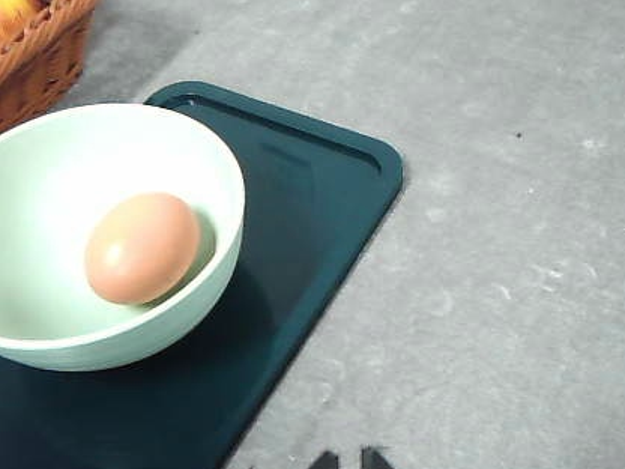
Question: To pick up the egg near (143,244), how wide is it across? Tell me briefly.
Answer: The true width of the egg near (143,244) is 4.6cm.

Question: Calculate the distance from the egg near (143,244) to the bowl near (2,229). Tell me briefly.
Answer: The real-world distance between the egg near (143,244) and the bowl near (2,229) is approximately 7.4cm.

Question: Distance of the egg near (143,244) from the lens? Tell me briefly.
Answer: The z-distance from the camera to the egg near (143,244) is 28.1cm.

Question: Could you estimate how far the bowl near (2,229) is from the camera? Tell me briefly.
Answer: The distance between the lens and the bowl near (2,229) is 30.5cm.

